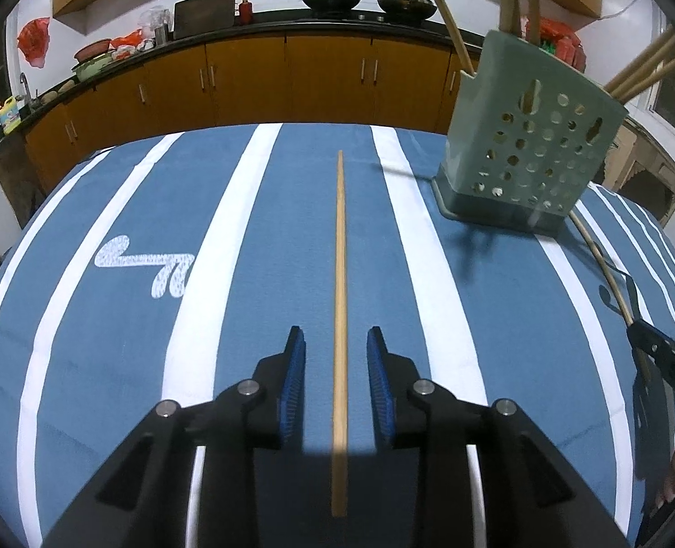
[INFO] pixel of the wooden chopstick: <339, 335>
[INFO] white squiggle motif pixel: <143, 261>
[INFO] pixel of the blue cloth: <112, 335>
